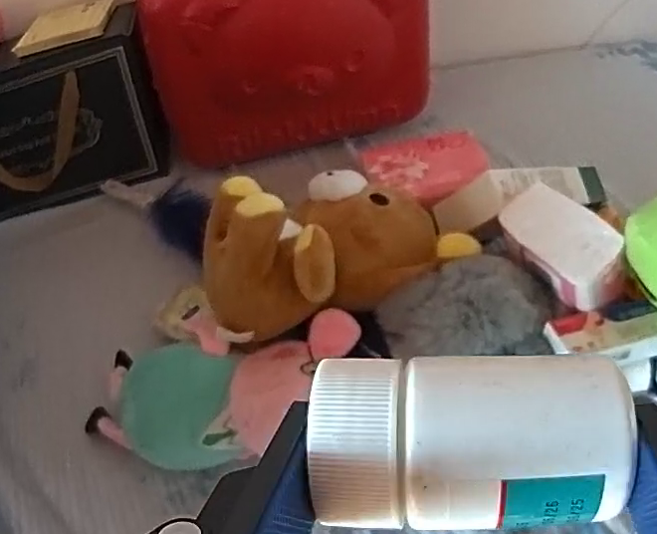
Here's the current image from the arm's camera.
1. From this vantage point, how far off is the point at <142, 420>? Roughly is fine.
16in.
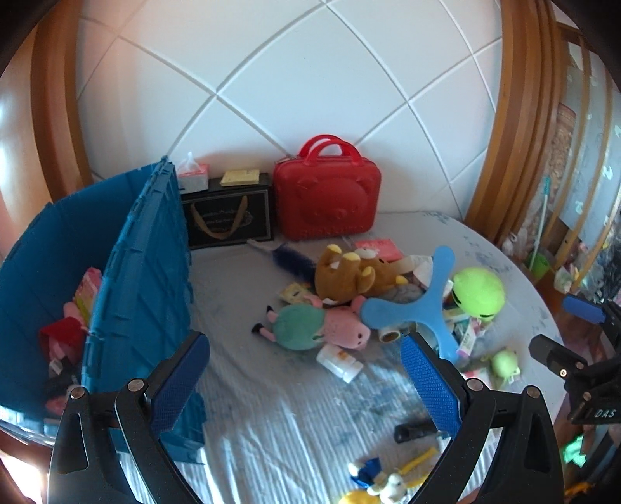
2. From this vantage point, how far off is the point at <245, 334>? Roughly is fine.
19in.
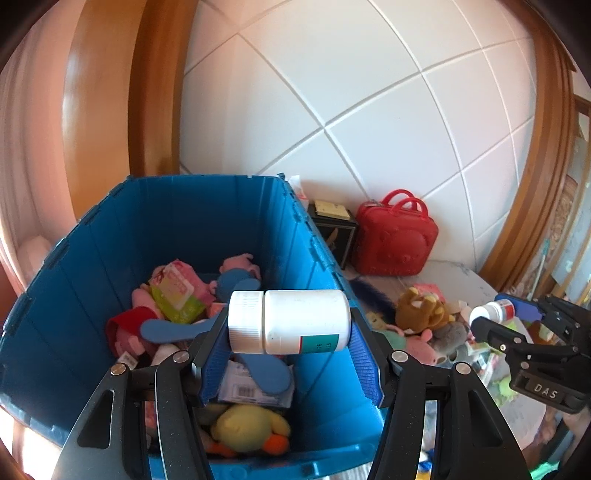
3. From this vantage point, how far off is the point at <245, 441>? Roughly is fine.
8in.
